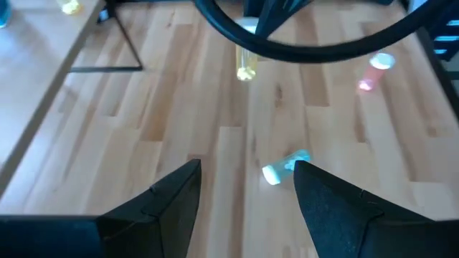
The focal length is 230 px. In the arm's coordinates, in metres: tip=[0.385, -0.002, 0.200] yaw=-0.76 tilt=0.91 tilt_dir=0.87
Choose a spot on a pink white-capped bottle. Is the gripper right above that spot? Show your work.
Pink white-capped bottle: pixel (383, 60)
Where the gripper would land: (253, 236)
Gap right in the picture ≈ 0.203 m
Gap up in the picture ≈ 0.225 m
Picture right, in the arm's axes = (cos(yaw), sin(yaw)) = (cos(-0.76), sin(-0.76)) = (0.725, -0.689)
Picture up, in the arm's axes = (-sin(yaw), cos(yaw)) = (0.689, 0.725)
Move = gap right × picture right + gap up × picture up = 0.203 × (0.725, -0.689) + 0.225 × (0.689, 0.725) = (0.302, 0.023) m
New position = tip + move = (0.385, -0.002) + (0.302, 0.023) = (0.687, 0.021) m
Distance to move = √(0.302² + 0.023²) = 0.303 m
Lined up (within 0.02 m)? 0.303 ≥ 0.02, so no
